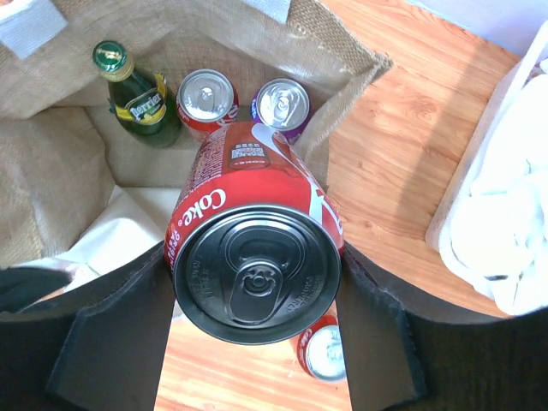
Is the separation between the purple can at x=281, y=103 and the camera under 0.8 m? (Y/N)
Y
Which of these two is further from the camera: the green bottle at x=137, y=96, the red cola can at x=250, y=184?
the green bottle
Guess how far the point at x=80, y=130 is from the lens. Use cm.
36.6 cm
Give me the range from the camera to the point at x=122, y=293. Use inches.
3.5 in
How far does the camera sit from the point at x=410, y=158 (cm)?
47.2 cm
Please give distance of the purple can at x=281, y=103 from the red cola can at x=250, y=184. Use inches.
9.8 in
